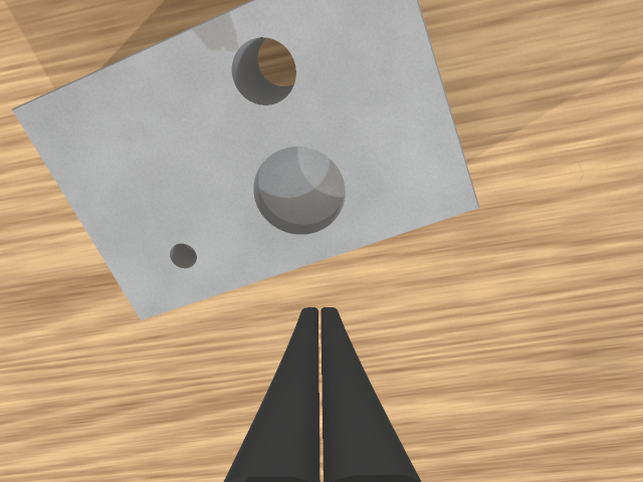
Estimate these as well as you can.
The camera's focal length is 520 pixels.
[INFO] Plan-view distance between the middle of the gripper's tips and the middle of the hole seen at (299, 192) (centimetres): 1.9 centimeters
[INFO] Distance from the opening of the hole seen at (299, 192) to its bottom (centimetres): 1.0 centimeters
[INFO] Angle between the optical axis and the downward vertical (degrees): 24 deg
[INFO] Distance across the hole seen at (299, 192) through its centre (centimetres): 3.4 centimeters
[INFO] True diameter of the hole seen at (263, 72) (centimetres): 2.2 centimeters
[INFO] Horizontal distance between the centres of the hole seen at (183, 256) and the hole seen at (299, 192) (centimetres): 5.3 centimeters
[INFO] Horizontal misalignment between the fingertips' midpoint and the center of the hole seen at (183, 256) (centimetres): 5.8 centimeters
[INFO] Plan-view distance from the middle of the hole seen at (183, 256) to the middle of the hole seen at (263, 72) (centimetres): 7.7 centimeters
